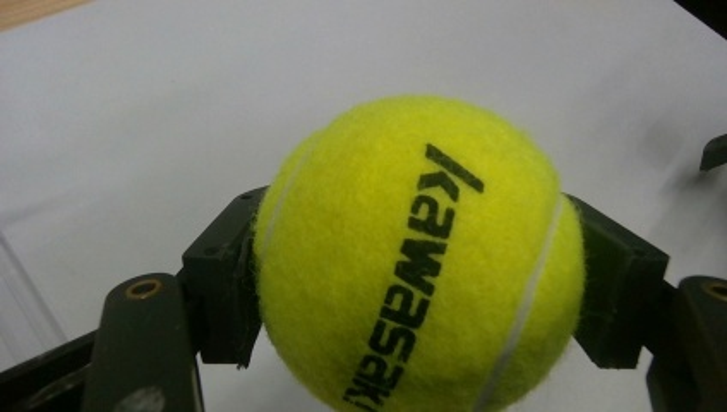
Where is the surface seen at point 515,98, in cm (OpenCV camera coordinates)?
(11.7, -8.3, 28.8)

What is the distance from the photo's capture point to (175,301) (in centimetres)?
6.5

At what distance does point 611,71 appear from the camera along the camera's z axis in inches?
12.78

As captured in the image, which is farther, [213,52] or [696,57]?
[696,57]

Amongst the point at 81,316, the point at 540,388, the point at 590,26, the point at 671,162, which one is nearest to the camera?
the point at 81,316

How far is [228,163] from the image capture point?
220mm

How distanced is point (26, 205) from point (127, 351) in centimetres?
19.6

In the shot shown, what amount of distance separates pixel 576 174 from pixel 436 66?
13.1 cm

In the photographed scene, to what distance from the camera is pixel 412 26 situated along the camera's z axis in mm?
297

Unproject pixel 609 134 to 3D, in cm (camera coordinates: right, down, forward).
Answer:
(19.5, -5.7, 29.4)

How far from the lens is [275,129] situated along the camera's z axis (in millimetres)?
235

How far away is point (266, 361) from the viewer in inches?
7.17

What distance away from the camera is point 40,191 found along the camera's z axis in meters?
0.194

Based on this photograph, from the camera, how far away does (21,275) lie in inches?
6.98

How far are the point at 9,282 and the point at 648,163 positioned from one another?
0.413 metres

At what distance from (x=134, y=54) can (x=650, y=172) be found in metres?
0.379

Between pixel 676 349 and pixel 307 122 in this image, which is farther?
pixel 307 122
